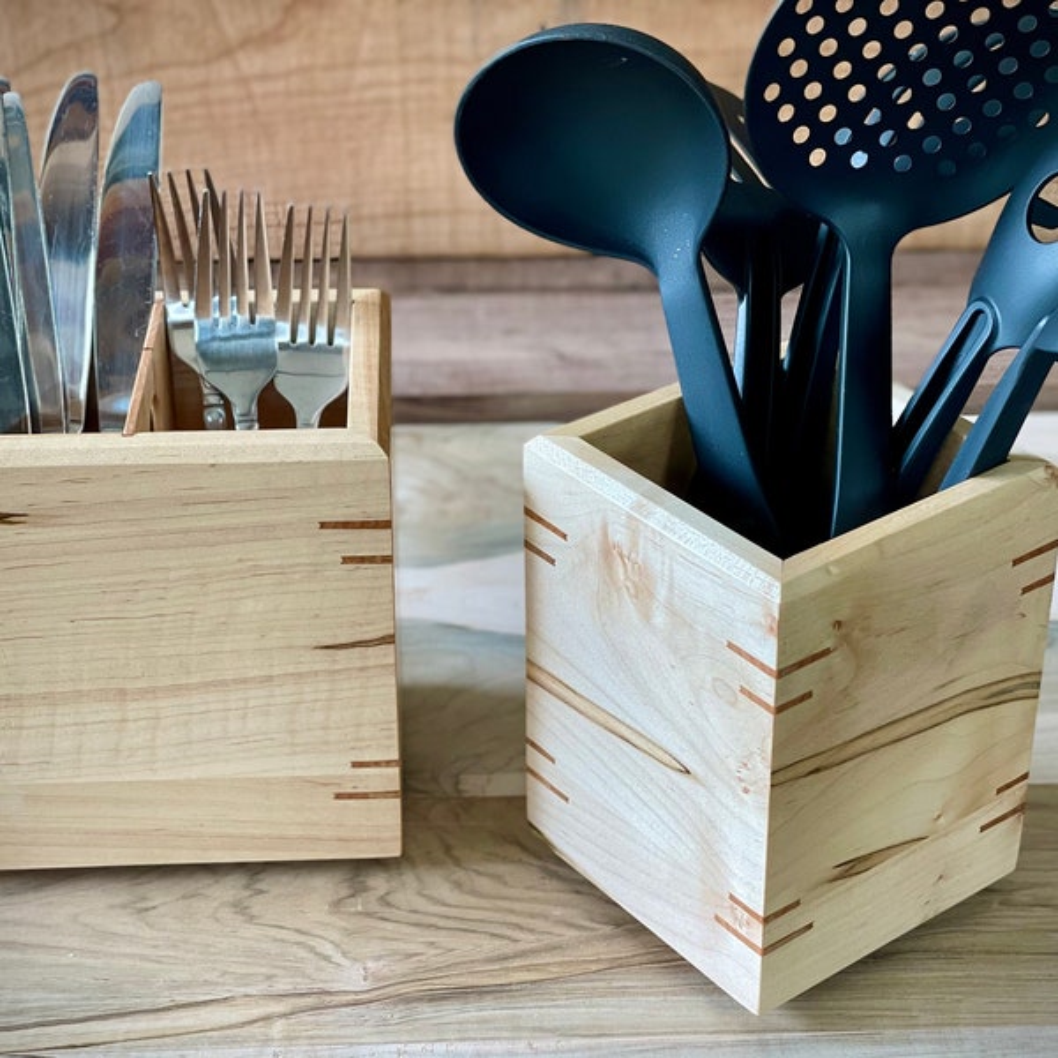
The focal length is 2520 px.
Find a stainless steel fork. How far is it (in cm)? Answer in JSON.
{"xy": [186, 279], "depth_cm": 84.5}
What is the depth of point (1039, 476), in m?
0.764
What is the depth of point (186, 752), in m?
0.811
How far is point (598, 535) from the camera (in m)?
0.769
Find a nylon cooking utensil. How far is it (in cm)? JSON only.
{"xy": [621, 198], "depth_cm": 77.2}
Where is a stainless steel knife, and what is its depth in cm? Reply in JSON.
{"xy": [71, 231], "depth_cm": 83.0}
